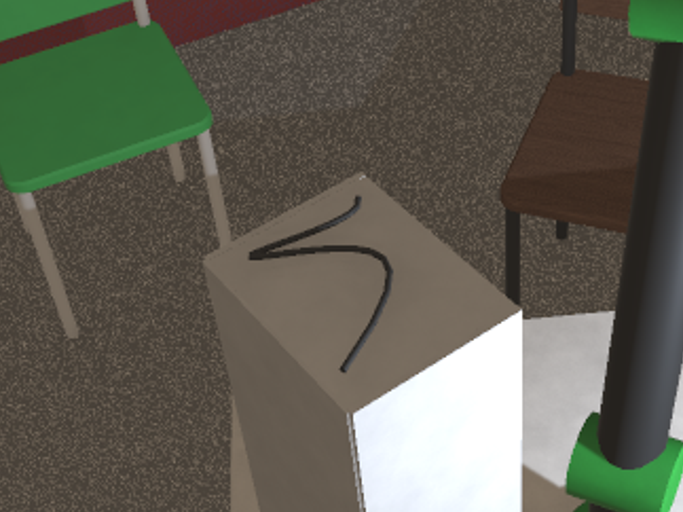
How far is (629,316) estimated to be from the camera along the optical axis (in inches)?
49.80

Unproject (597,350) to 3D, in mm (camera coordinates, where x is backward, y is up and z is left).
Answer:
(-1732, -120, -326)

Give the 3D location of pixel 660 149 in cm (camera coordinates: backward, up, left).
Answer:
(-115.6, 9.0, -27.0)

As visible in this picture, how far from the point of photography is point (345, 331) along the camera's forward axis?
1186 mm

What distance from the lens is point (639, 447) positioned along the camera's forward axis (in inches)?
52.81

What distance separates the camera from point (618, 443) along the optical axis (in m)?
1.348

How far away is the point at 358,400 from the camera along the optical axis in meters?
1.129

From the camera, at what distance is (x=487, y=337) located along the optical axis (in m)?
1.175

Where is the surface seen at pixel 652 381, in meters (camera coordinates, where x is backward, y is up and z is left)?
(-1.292, -0.120, -0.295)

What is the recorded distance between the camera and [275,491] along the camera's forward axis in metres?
1.443

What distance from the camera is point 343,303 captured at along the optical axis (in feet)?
3.968

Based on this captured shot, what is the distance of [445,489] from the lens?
128.0 cm
